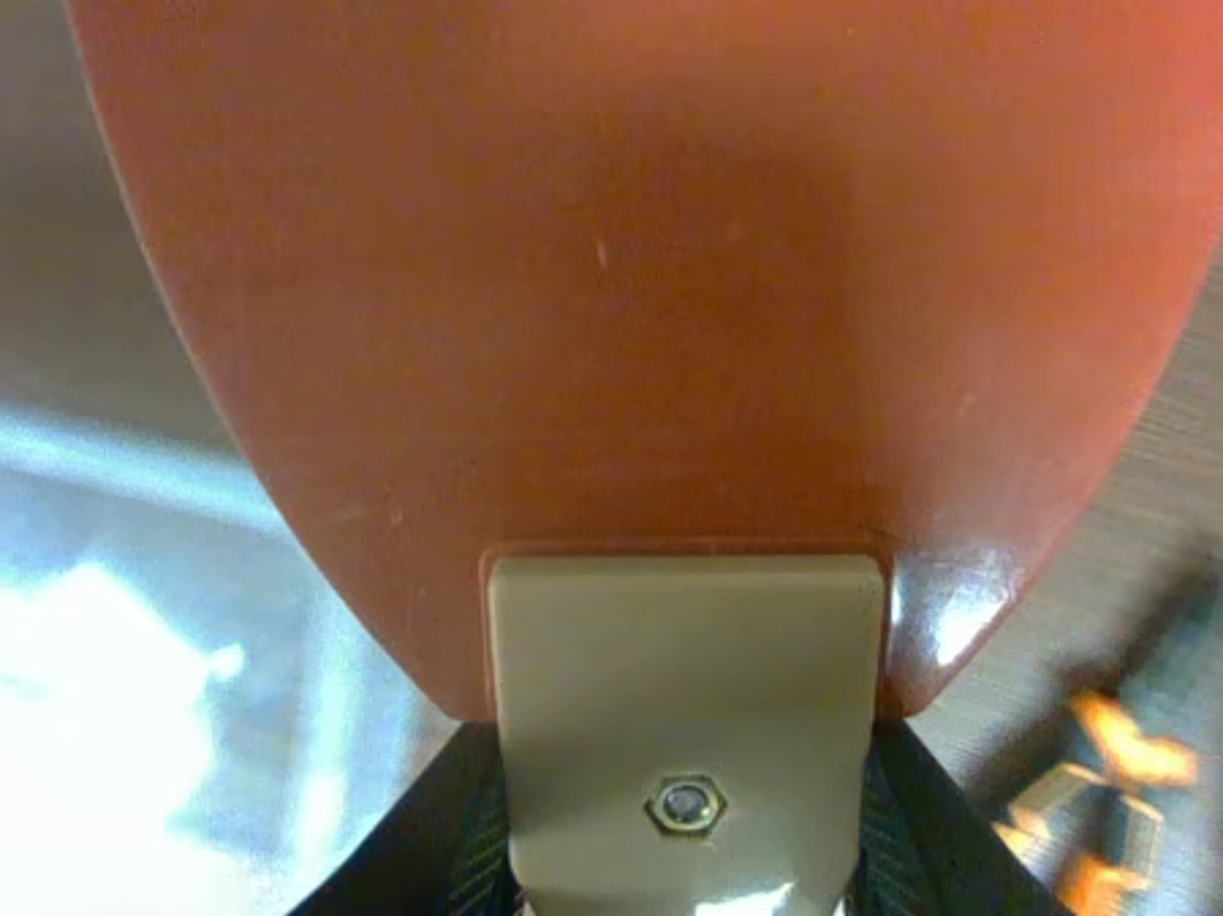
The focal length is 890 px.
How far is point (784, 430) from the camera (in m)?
0.076
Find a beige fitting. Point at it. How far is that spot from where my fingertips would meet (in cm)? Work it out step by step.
Where the fingertips would meet: at (675, 747), depth ≈ 9.5 cm
Beige fitting: at (680, 729), depth ≈ 7.8 cm
Ahead = object depth - fingertip depth = 7.8 - 9.5 = -1.7 cm
Right of the fingertips ≈ 0.1 cm
Down from the fingertips ≈ -0.8 cm
Total distance = √(ahead² + right² + down²) = √((-1.7)² + 0.1² + (-0.8)²) = 1.9 cm
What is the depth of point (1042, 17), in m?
0.068
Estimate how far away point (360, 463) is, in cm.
7.6
